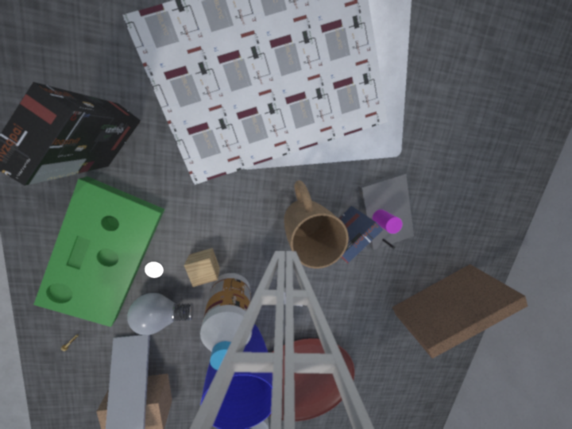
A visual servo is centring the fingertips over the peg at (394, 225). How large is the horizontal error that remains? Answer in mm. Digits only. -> 203
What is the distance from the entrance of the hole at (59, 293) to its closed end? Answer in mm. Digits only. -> 7
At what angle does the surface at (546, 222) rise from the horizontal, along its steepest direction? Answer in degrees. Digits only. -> 90
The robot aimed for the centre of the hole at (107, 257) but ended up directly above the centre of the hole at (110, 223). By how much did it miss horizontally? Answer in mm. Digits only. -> 51
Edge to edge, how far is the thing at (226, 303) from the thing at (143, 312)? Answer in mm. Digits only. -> 23
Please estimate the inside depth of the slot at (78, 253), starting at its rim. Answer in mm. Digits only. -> 4
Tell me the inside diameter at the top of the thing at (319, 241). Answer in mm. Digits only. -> 68
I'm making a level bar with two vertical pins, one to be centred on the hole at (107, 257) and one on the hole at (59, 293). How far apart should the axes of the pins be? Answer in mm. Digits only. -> 88
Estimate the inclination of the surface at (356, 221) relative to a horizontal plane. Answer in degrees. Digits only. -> 90
